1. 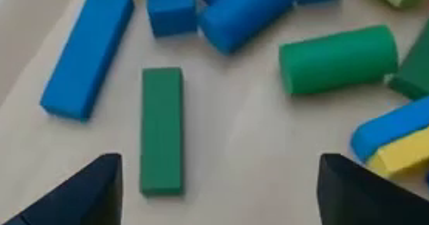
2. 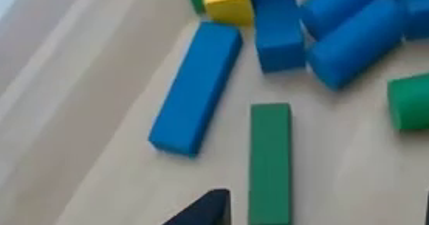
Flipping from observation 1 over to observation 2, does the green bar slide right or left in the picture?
Right.
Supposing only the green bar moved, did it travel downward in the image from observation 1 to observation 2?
Yes.
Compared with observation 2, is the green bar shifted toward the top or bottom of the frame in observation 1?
Top.
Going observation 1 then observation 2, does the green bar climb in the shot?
No.
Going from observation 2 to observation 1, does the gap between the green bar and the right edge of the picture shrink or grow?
Grow.
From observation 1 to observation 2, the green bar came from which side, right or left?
Left.
